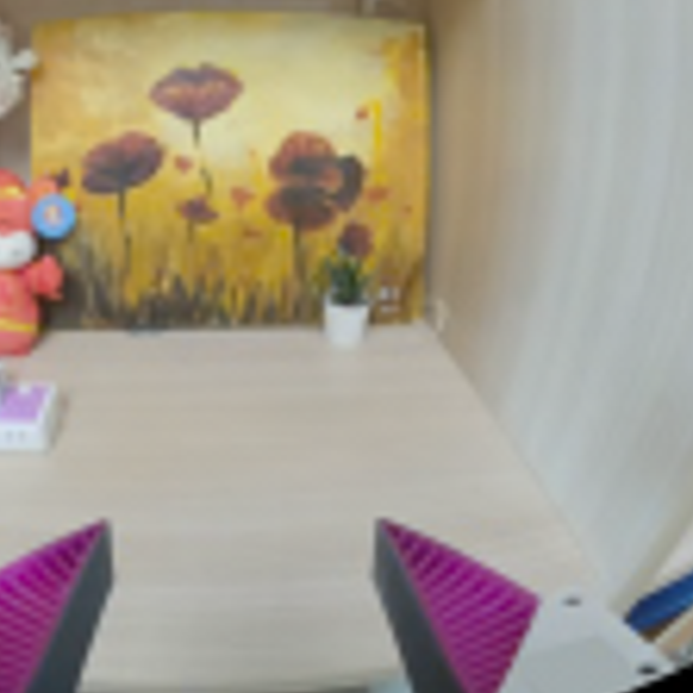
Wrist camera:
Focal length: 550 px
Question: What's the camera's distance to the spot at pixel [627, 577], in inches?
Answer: Roughly 13.7 inches.

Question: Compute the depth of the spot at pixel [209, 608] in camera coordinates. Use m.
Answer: Depth: 0.338 meters.

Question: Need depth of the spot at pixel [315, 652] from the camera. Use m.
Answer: Depth: 0.319 meters.

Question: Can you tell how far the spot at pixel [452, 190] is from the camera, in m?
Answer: I'd say 0.641 meters.

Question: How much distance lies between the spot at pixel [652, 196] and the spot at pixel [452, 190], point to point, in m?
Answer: About 0.338 meters, straight-line.

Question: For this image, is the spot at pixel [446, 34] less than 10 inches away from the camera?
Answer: no

